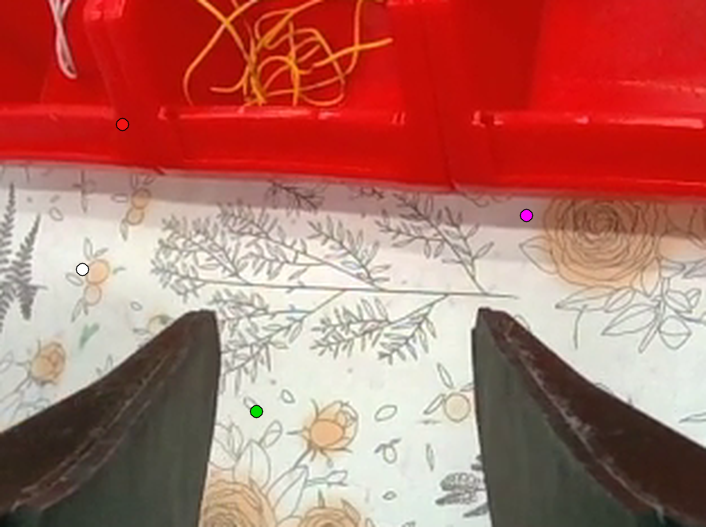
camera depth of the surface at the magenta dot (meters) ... 0.302
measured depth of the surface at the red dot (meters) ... 0.332
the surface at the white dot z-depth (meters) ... 0.385
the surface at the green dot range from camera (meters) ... 0.330
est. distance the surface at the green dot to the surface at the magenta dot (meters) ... 0.122
